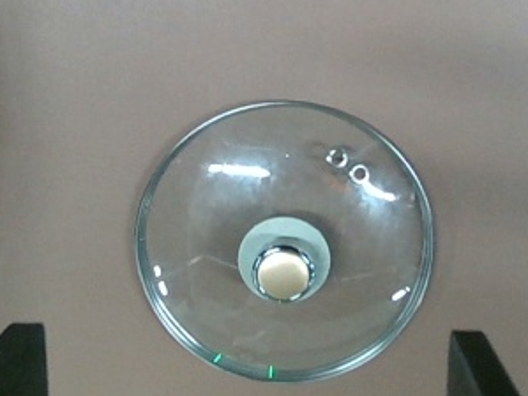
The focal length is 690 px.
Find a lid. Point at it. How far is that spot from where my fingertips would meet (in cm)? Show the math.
Where the fingertips would meet: pixel (248, 367), depth ≈ 16.4 cm
Lid: pixel (286, 239), depth ≈ 51.4 cm
Forward = object depth − fingertip depth = 51.4 − 16.4 = 35.0 cm
Right of the fingertips ≈ 0.7 cm
Down from the fingertips ≈ 3.6 cm
Total distance = √(forward² + right² + down²) = √(35.0² + 0.7² + 3.6²) = 35.2 cm
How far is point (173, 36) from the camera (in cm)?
52.9
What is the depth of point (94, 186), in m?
0.552
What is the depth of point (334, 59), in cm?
53.3
